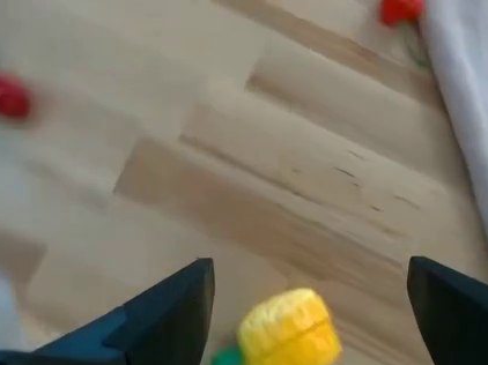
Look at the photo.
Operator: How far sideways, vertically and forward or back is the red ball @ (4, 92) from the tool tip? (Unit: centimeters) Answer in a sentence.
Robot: Go 16.0 centimeters to the left, 4.4 centimeters up and 11.5 centimeters forward.
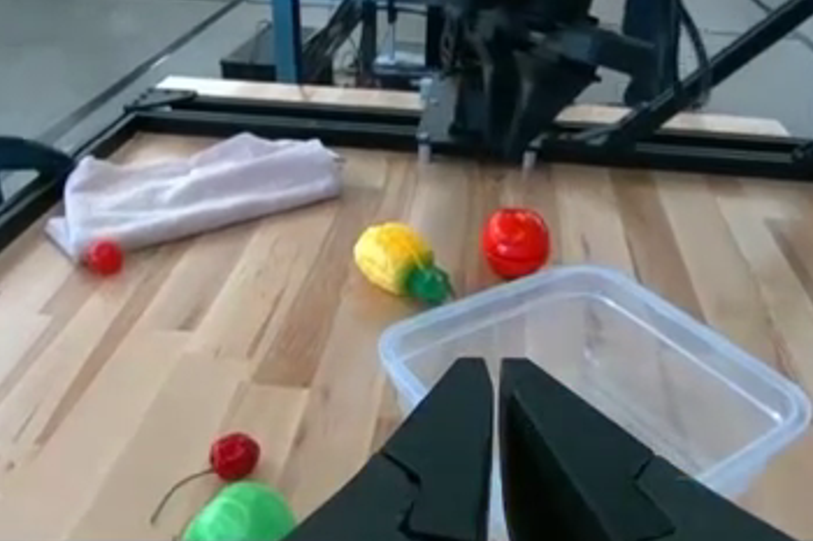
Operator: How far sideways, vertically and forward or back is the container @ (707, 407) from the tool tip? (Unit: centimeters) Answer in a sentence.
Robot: Go 14.0 centimeters to the right, 16.3 centimeters down and 27.4 centimeters forward.
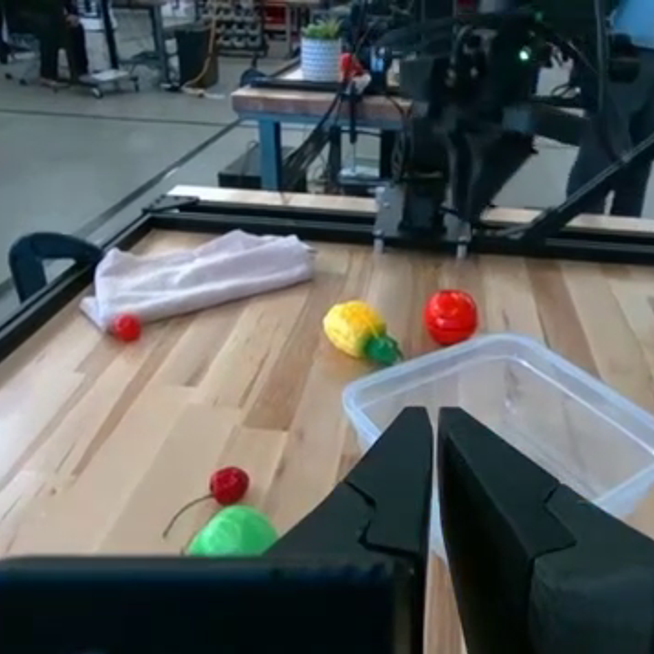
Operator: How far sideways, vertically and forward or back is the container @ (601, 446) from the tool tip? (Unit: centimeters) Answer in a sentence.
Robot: Go 14.0 centimeters to the right, 16.3 centimeters down and 27.4 centimeters forward.
